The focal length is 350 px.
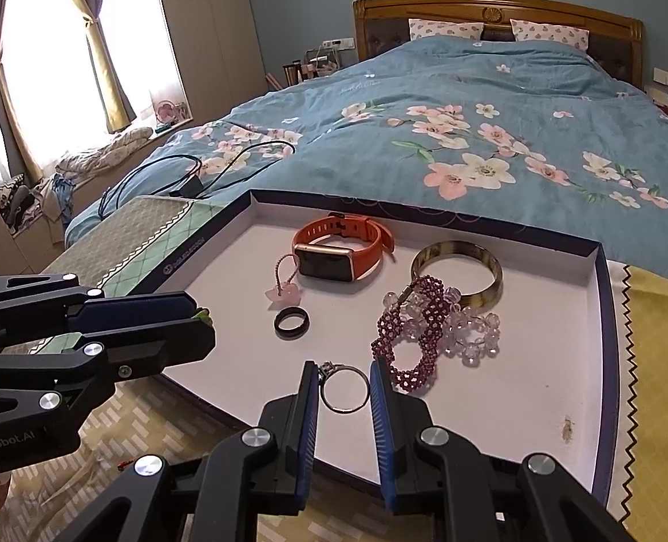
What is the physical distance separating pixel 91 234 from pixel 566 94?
154.4cm

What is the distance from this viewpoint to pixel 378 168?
19.48 inches

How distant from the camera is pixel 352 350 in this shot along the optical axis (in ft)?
0.649

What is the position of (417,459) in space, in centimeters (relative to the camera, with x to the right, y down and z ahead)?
(2.0, 4.4, 7.3)

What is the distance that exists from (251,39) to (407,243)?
115.24 inches

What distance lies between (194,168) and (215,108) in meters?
1.952

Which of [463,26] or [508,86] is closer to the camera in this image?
[508,86]

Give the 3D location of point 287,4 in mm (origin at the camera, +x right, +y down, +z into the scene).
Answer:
(-370, -2049, 2113)

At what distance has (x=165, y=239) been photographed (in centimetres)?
34.5

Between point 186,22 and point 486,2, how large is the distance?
6.381ft

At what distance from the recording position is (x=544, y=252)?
0.212 meters

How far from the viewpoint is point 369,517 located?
125 millimetres

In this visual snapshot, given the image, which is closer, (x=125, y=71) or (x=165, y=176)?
(x=165, y=176)

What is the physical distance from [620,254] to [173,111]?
2.680m

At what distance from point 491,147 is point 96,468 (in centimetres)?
66.7

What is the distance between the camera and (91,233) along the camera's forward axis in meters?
0.409

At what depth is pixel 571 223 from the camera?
366 millimetres

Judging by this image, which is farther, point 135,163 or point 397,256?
point 135,163

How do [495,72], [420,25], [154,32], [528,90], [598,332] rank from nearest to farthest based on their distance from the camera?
[598,332]
[528,90]
[495,72]
[420,25]
[154,32]

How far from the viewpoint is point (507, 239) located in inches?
8.82

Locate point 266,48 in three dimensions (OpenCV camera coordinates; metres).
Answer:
(-0.567, -1.855, 2.462)

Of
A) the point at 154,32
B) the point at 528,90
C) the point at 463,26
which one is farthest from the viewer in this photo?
the point at 154,32

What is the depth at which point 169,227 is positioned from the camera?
0.364 m
